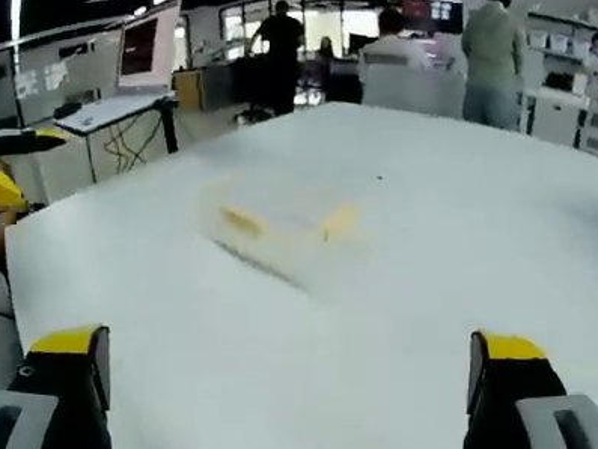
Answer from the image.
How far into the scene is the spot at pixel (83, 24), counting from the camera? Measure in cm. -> 414.3 cm
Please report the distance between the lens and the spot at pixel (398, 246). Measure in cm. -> 38.9 cm
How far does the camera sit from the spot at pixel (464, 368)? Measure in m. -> 0.230 m
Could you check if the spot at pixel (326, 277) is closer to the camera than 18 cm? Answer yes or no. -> no
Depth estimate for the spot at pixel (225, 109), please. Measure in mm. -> 5007 mm
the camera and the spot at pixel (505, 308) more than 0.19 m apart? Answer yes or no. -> yes
